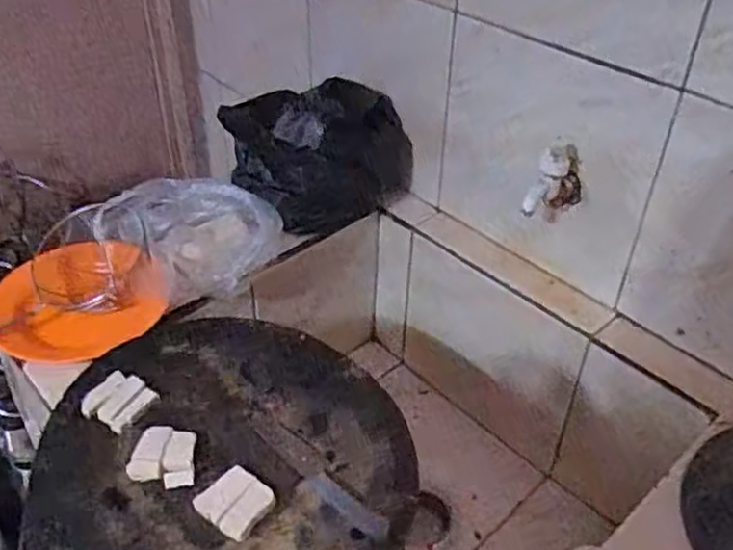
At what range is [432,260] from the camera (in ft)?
3.507

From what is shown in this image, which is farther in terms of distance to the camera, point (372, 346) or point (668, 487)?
point (372, 346)

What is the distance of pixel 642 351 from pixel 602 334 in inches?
2.02

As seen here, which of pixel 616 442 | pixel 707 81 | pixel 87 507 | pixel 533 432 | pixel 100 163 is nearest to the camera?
pixel 87 507

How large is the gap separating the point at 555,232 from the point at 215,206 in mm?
444

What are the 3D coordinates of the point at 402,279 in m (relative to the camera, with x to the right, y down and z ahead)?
(0.054, 0.007, 1.106)

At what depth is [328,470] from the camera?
25.64 inches

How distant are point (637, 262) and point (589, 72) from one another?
0.786ft

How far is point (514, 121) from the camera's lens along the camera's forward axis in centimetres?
88.4

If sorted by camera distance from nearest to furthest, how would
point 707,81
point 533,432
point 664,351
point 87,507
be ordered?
point 87,507 < point 707,81 < point 664,351 < point 533,432

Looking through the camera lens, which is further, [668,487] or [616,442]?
[616,442]

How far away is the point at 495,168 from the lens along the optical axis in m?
0.958

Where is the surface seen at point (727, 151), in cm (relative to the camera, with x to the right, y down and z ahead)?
(35.5, -12.2, 71.6)

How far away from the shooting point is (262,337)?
0.787 metres

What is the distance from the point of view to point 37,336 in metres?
0.859

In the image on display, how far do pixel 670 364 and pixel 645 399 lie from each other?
64 millimetres

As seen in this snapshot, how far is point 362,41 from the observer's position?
114.0 cm

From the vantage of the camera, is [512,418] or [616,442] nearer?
[616,442]

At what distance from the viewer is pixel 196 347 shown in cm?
77.4

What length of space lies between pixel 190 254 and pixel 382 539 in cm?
46.0

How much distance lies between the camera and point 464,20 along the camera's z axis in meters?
0.888

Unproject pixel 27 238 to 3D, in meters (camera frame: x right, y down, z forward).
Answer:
(-0.664, -0.072, 1.387)

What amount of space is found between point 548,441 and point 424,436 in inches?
7.08
